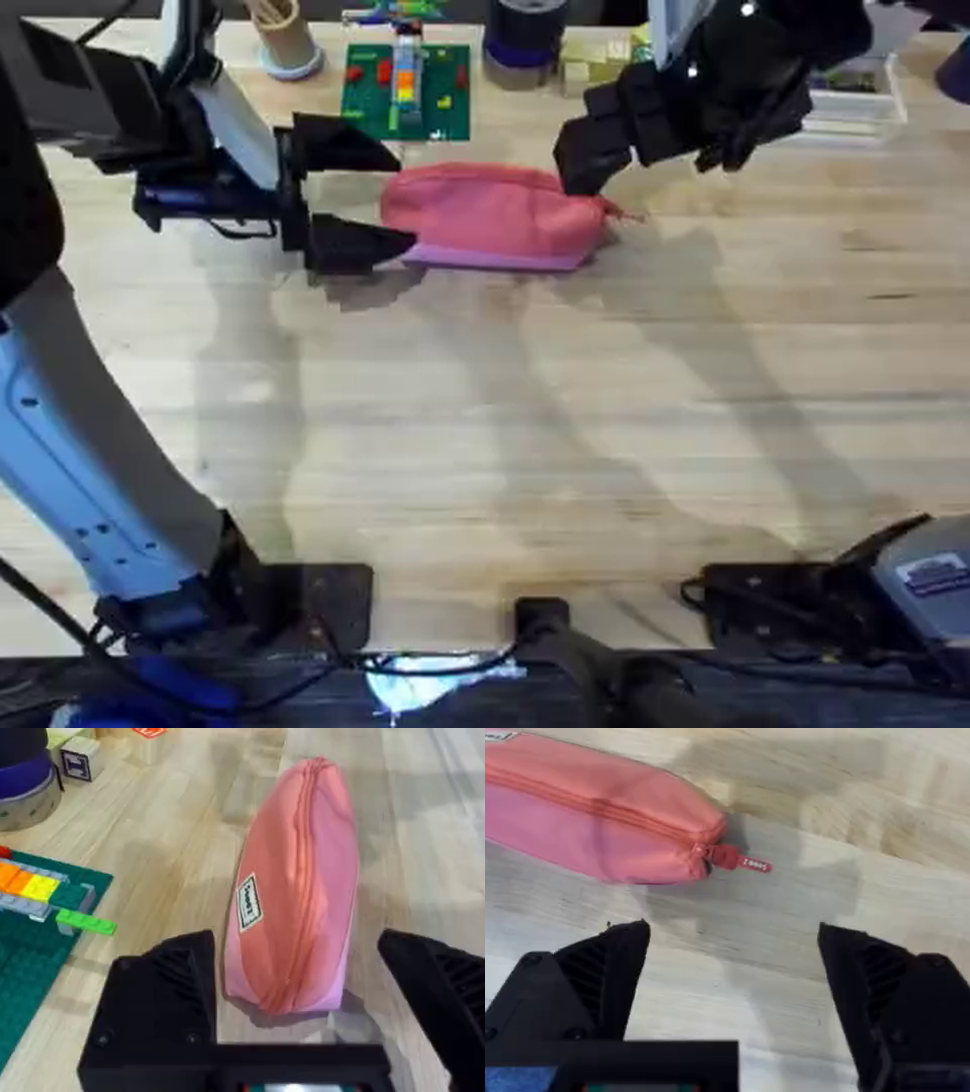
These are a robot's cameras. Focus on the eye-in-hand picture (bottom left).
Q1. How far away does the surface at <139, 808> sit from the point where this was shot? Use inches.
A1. around 13.9 inches

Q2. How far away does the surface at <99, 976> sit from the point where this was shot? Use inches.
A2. around 9.2 inches

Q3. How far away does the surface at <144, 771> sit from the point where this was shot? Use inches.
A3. around 15.6 inches

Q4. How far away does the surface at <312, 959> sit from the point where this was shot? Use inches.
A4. around 8.1 inches

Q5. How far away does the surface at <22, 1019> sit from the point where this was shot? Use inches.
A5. around 8.0 inches

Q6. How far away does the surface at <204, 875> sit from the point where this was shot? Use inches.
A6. around 12.2 inches

